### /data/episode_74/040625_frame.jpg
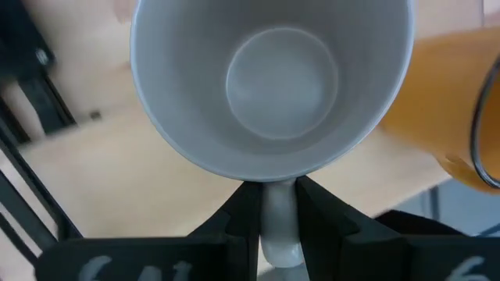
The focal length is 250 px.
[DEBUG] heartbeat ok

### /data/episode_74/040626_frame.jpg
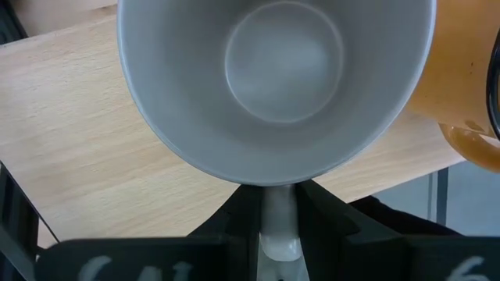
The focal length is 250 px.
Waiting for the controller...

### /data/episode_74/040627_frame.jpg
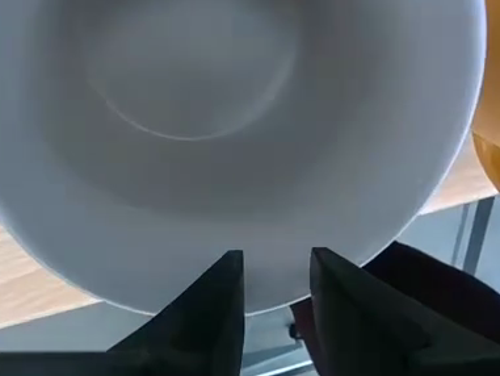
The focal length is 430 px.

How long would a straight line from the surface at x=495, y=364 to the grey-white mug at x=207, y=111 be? About 13.1 cm apart.
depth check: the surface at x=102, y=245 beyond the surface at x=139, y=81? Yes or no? No.
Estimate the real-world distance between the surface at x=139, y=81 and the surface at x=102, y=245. Just about 6.3 cm.
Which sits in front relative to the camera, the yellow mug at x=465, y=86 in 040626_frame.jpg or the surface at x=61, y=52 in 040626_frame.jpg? Going with the yellow mug at x=465, y=86 in 040626_frame.jpg.
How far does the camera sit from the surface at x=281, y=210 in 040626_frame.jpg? 9.1 cm, roughly.
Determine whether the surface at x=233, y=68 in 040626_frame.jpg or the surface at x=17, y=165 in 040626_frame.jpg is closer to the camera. The surface at x=233, y=68 in 040626_frame.jpg, by the look of it.
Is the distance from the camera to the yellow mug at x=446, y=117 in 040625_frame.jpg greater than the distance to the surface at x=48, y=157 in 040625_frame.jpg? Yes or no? No.
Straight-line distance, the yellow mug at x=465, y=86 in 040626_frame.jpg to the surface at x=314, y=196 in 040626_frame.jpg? About 10.4 cm apart.
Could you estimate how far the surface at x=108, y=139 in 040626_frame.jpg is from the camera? That's 18.0 cm.
